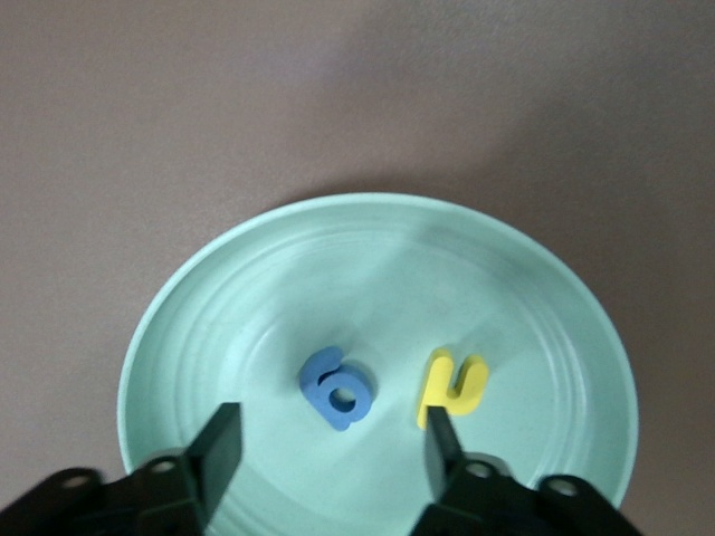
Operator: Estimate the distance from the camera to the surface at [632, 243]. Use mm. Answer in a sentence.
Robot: That's 170 millimeters.
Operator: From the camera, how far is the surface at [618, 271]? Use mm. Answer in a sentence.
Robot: The camera is 173 millimeters from the surface at [618, 271].
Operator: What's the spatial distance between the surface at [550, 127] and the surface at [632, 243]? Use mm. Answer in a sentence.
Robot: It comes to 57 millimeters.
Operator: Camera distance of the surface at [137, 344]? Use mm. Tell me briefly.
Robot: Roughly 158 millimeters.
